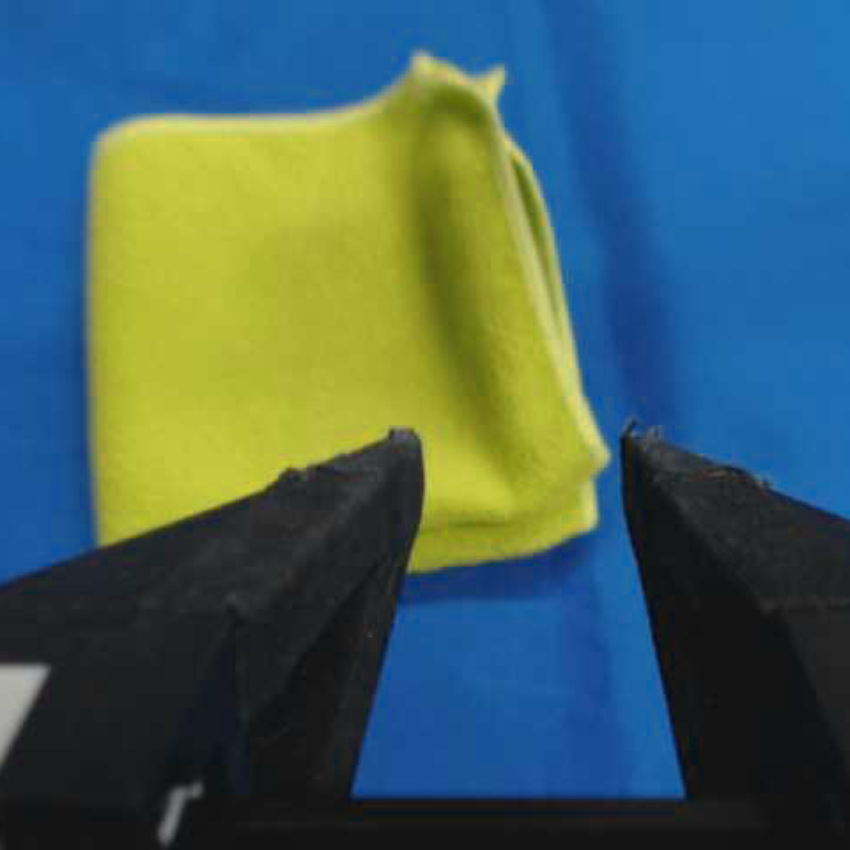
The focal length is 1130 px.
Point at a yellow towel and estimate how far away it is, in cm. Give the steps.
Pixel: (317, 282)
Opposite edges: (90, 390), (562, 285)
Size in the image = √((562 − 90)² + (390 − 285)²) = 484 px
Physical size ≈ 13.5 cm
Depth = focal length × physical size ÷ size in the image = 1130 × 13.5 ÷ 484 = 31.5 cm
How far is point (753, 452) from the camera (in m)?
0.306
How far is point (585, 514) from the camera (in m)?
0.298
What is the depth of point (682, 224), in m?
0.334
